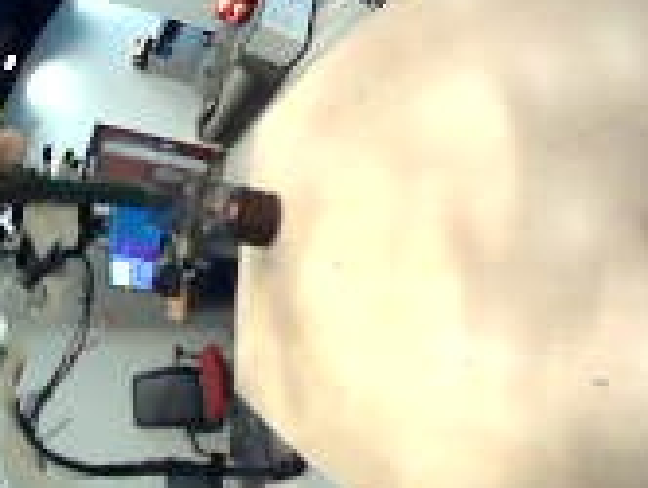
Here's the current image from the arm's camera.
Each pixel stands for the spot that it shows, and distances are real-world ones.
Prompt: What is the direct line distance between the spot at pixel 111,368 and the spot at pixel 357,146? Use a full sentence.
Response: A straight line from the spot at pixel 111,368 to the spot at pixel 357,146 would be 258.6 cm long.

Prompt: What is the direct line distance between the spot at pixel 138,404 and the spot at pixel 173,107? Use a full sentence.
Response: A straight line from the spot at pixel 138,404 to the spot at pixel 173,107 would be 382.7 cm long.

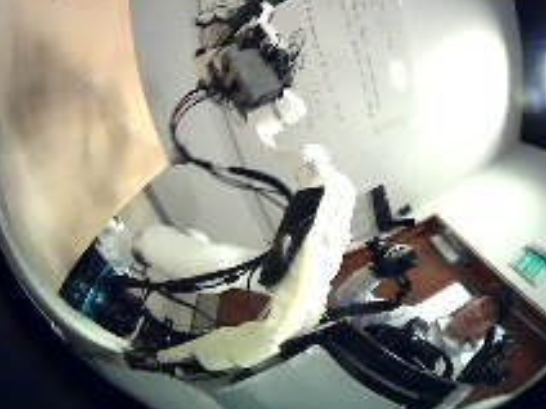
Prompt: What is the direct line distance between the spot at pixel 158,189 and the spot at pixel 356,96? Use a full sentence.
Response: A straight line from the spot at pixel 158,189 to the spot at pixel 356,96 would be 150.9 cm long.

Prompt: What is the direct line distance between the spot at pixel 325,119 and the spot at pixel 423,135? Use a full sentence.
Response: A straight line from the spot at pixel 325,119 to the spot at pixel 423,135 would be 72.2 cm long.

